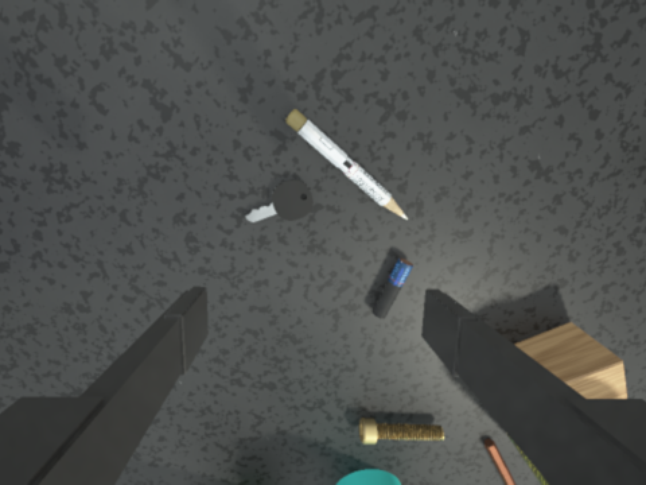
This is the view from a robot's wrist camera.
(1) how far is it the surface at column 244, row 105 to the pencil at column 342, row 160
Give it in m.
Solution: About 0.064 m.
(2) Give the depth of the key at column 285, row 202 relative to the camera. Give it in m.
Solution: About 0.205 m.
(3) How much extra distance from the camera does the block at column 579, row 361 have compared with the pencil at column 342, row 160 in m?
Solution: About 0.045 m.
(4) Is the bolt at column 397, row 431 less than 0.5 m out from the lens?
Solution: Yes.
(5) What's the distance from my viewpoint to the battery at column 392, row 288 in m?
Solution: About 0.230 m.
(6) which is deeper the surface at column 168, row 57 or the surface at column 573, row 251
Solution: The surface at column 573, row 251.
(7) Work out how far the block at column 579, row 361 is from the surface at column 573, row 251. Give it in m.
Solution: About 0.076 m.
